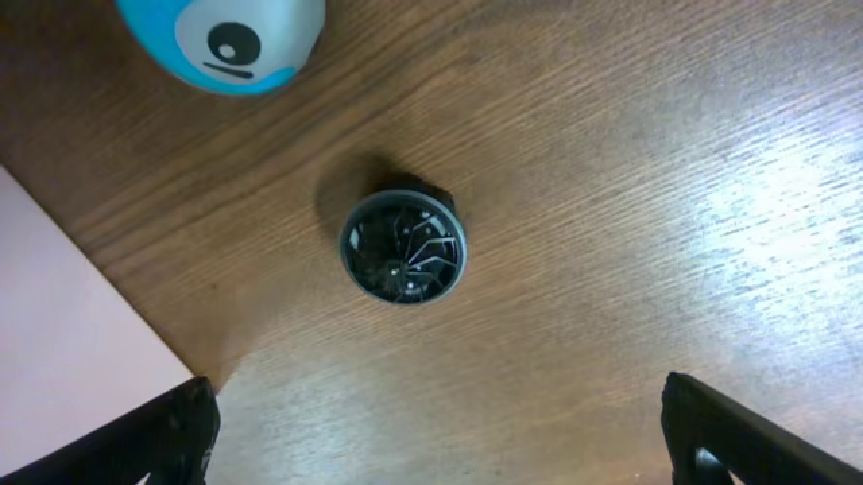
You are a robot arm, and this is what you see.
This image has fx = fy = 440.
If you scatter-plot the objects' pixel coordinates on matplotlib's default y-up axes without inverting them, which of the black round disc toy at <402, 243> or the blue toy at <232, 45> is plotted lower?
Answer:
The blue toy.
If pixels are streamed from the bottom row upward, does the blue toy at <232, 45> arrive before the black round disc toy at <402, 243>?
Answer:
No.
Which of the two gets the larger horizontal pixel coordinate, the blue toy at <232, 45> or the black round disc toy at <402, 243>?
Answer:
The black round disc toy.
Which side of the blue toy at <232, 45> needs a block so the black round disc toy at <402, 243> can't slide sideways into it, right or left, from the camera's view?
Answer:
Right.
